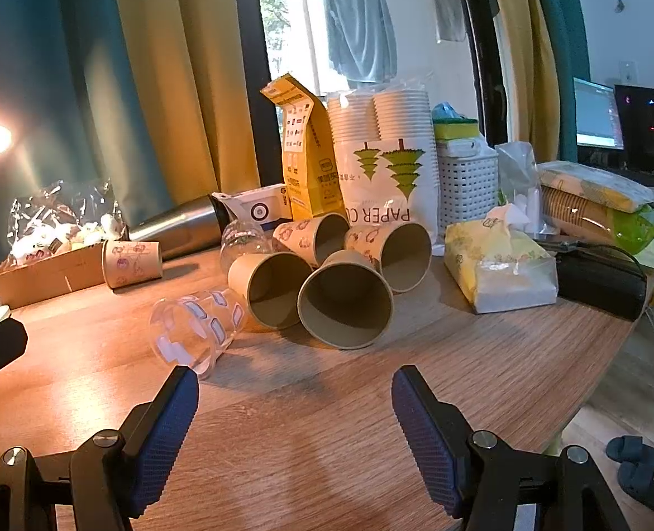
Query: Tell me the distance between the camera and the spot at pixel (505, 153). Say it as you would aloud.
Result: forty-four centimetres
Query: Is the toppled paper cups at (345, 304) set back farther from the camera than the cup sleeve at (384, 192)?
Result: no
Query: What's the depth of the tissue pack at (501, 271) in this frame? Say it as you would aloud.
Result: twenty-nine centimetres
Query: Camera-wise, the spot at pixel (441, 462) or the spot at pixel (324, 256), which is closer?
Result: the spot at pixel (441, 462)
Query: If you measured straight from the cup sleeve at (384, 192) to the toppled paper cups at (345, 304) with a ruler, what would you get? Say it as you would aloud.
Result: eighteen centimetres
